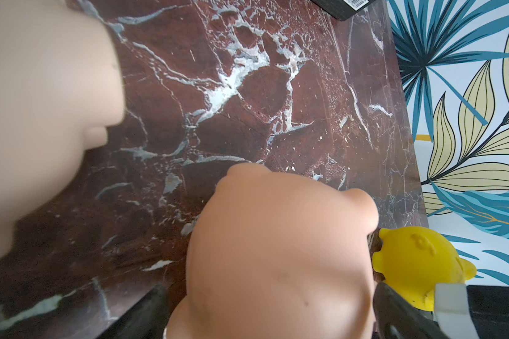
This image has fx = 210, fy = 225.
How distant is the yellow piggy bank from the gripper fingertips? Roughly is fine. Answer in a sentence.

It measures 28 centimetres.

